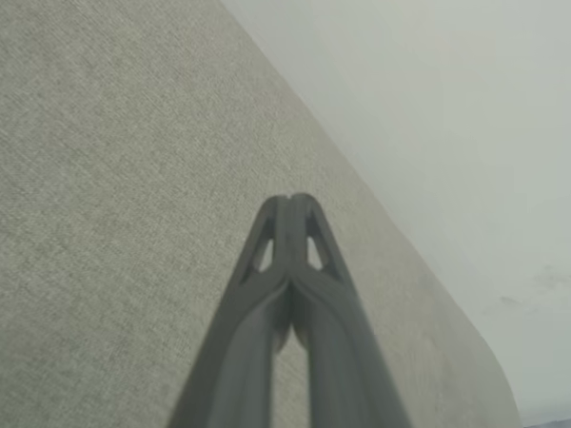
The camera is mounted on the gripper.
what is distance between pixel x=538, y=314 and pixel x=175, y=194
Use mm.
roughly 916 mm
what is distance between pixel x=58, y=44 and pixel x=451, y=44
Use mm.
roughly 529 mm
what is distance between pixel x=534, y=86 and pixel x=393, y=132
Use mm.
roughly 207 mm
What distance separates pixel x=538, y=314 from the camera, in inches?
roughly 36.4 in
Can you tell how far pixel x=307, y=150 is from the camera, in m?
roughly 0.367 m
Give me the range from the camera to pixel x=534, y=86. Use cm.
roughly 61.7 cm
